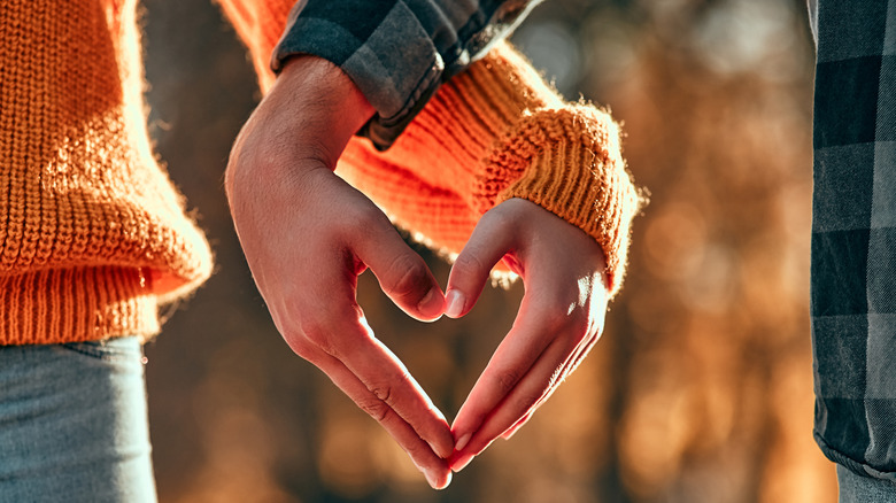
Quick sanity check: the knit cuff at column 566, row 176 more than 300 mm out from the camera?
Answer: yes
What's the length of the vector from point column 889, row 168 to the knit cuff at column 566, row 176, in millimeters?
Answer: 144
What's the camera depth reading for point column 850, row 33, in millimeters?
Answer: 555
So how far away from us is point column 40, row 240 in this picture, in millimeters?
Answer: 603
